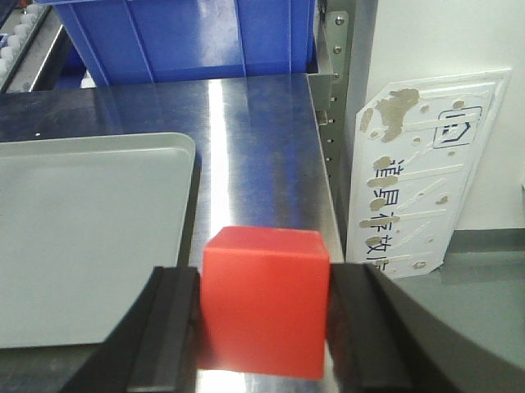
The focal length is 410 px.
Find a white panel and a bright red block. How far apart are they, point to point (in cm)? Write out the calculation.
White panel: pixel (426, 164), depth ≈ 94.1 cm
Bright red block: pixel (265, 299), depth ≈ 10.1 cm
Difference in the image plane ≈ 38.4 cm
Depth difference = 94.1 − 10.1 = 84.0 cm
Total distance = √(difference in the image plane² + depth difference²) = √(38.4² + 84.0²) = 92.4 cm
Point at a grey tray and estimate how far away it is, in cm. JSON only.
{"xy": [82, 238], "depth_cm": 36.8}
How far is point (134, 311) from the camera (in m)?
0.09
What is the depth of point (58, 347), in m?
0.30
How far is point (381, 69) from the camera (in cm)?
77.5
